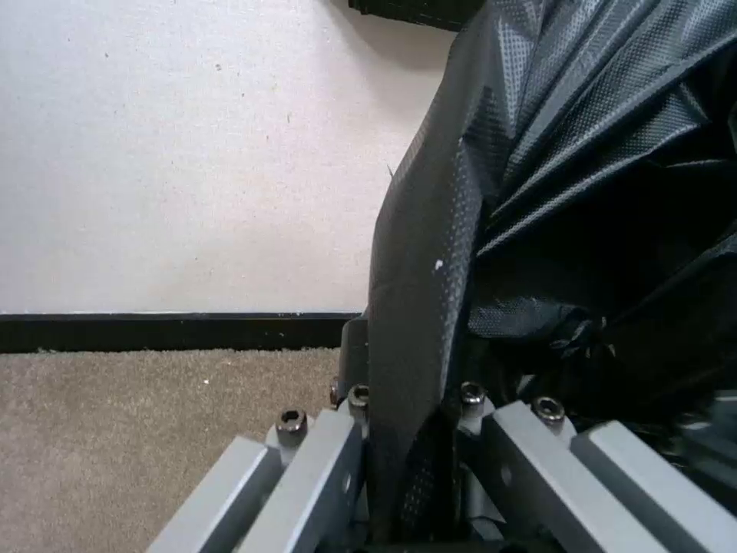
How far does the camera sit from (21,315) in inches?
20.15

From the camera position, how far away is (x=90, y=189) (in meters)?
0.449

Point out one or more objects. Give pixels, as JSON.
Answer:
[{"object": "trash bag", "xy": [553, 177]}]

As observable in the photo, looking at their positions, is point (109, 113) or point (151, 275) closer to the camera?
point (109, 113)

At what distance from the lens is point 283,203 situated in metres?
0.497

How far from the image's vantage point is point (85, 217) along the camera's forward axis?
46.4 centimetres

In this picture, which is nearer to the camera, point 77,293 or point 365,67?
point 365,67

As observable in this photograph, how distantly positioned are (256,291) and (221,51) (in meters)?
0.254

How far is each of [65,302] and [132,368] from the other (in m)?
0.110

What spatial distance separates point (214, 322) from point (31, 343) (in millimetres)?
253

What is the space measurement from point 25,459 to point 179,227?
27.8 cm

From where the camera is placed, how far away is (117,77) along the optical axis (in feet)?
1.299

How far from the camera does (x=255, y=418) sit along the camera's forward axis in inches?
21.02

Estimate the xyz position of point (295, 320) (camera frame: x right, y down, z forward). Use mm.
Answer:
(-113, 48, 591)

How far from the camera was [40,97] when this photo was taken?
39.4 centimetres

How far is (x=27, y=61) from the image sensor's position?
14.85 inches

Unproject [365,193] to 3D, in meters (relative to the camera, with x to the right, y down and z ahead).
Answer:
(-0.003, -0.089, 0.508)
